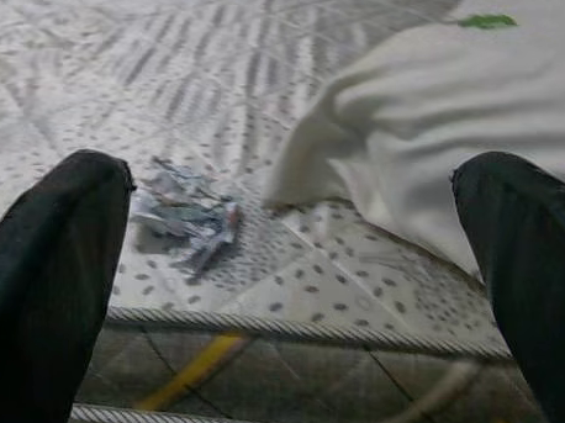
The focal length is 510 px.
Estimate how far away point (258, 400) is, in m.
0.314
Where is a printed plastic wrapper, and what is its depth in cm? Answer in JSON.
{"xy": [179, 207], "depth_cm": 36.9}
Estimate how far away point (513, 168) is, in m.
0.088
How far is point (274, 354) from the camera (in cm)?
30.9
